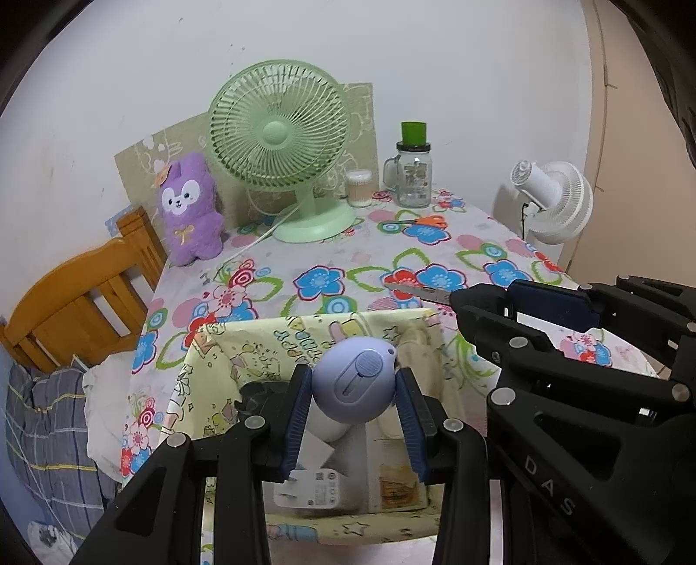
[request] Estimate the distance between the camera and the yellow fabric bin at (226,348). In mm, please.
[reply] 211 millimetres.
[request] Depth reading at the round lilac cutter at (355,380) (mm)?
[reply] 116 millimetres.
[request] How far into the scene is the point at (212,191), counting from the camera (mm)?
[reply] 441 millimetres.
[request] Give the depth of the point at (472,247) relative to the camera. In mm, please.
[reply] 419 millimetres.
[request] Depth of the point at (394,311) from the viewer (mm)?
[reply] 197 millimetres.
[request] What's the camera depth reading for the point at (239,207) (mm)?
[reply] 544 millimetres.
